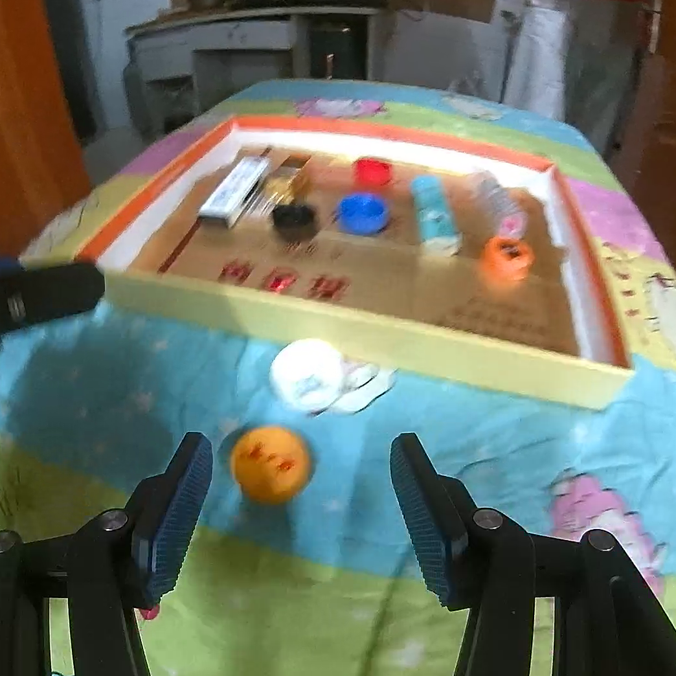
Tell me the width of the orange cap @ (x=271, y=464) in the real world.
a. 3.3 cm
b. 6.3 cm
a
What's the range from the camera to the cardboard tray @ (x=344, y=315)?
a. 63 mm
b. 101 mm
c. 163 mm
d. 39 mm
c
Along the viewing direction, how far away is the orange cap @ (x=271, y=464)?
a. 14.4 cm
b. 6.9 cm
a
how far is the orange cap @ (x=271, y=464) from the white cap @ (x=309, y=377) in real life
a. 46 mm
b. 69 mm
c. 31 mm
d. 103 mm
a
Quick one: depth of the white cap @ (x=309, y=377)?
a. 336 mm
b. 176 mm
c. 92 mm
b
